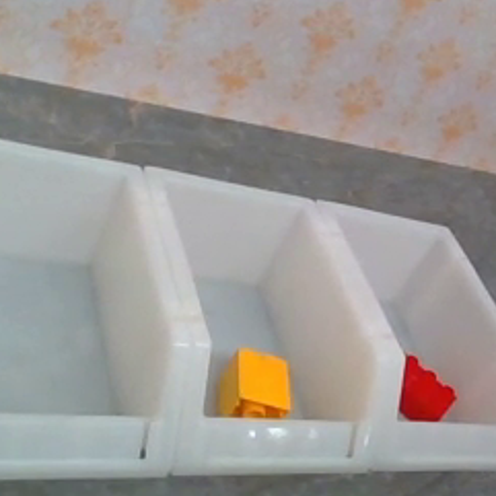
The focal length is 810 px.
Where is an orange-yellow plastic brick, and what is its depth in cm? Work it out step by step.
Pixel: (254, 385)
Endpoints: (221, 382), (289, 382)
Span in pixels = 289 - 221 = 68 px
True span ≈ 3.9 cm
Depth = focal length × true span / span in pixels = 810 × 3.9 / 68 = 46.5 cm
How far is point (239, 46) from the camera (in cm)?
73.2
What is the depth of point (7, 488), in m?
0.379
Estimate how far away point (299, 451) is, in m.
0.433
